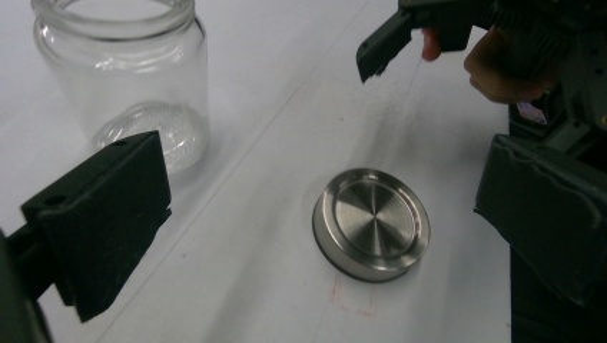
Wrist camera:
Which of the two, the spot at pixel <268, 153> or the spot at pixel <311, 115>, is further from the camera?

spot at pixel <311, 115>

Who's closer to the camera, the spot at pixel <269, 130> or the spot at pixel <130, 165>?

spot at pixel <130, 165>

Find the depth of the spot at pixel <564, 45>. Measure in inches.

6.0

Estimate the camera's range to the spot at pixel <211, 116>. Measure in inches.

9.4

